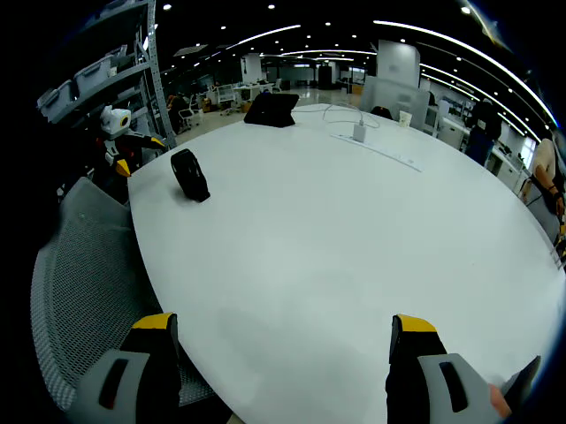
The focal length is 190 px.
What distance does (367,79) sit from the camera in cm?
85.7

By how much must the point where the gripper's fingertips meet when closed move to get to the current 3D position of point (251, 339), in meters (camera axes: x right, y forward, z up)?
(-0.036, 0.030, -0.050)

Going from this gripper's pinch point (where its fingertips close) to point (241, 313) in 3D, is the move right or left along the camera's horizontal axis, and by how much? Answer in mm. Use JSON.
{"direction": "left", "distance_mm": 48}

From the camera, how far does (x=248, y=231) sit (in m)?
0.252

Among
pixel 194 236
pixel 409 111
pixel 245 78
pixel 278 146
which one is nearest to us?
pixel 194 236

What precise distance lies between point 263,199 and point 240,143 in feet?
0.867

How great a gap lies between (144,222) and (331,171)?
0.373 metres

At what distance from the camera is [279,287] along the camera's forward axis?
194 mm

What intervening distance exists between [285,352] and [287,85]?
6.262 m

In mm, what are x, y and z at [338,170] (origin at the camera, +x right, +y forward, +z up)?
(105, 346, 106)

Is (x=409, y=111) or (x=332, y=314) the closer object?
(x=332, y=314)

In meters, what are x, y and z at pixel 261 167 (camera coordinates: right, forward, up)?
(-0.048, 0.368, 0.116)

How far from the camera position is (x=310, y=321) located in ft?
0.542

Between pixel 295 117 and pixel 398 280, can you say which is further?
pixel 295 117

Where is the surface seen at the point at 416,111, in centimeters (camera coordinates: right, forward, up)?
(75.9, 73.5, 65.2)

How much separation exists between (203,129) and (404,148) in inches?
142.97

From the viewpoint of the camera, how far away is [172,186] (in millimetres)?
353

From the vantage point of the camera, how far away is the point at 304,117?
2.078ft

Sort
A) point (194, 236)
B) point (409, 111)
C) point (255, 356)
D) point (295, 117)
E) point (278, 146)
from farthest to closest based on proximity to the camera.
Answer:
point (409, 111), point (295, 117), point (278, 146), point (194, 236), point (255, 356)

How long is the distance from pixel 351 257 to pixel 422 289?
0.102 m

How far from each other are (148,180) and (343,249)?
500 mm

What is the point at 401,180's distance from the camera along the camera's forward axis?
1.042ft

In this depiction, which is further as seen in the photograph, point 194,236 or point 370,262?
point 194,236

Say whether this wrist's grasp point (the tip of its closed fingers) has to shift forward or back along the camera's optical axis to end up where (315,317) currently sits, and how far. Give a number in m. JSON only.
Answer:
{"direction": "forward", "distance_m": 0.043}

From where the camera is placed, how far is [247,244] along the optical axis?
0.778 feet

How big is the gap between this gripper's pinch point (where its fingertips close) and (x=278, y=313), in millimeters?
57

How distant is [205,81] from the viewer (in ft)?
12.858
